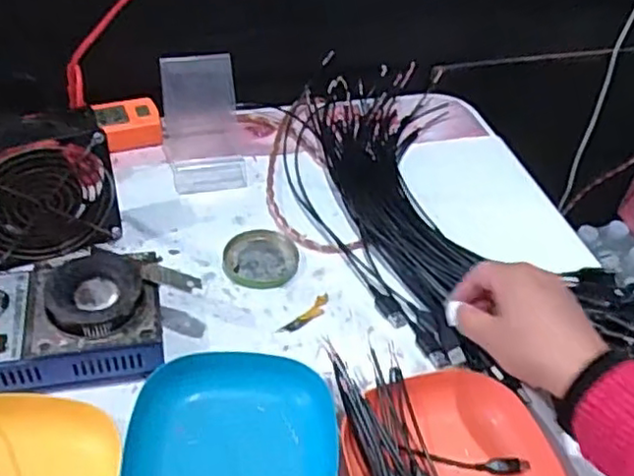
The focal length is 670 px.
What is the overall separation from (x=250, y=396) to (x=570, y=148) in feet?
2.251

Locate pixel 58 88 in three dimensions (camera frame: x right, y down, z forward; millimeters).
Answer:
(-264, -153, 682)

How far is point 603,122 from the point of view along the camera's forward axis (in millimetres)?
952

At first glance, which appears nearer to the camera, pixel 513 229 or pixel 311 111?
pixel 513 229

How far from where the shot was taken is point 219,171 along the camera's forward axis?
2.257 ft

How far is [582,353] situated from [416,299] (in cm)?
19.1

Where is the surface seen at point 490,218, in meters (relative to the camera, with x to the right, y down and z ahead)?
(0.173, -0.019, 0.664)

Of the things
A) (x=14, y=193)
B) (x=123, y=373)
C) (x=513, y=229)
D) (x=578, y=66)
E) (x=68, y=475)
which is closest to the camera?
(x=68, y=475)

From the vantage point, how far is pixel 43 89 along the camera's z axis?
673 mm

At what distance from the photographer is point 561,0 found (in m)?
0.800

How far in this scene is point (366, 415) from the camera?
0.462m

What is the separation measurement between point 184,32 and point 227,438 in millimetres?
458

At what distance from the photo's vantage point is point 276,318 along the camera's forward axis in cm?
55.9

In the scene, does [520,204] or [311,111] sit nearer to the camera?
[520,204]

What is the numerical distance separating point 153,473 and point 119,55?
457 millimetres

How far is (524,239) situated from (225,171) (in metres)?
0.307

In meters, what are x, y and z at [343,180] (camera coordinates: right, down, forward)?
(0.027, -0.059, 0.685)

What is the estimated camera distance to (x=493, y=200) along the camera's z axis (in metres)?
0.688

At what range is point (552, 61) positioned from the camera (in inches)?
33.76

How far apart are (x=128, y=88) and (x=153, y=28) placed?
70 mm

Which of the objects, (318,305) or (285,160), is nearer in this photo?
(318,305)

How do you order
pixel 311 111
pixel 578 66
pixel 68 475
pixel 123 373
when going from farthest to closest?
pixel 578 66 > pixel 311 111 > pixel 123 373 > pixel 68 475

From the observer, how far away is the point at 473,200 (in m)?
0.684
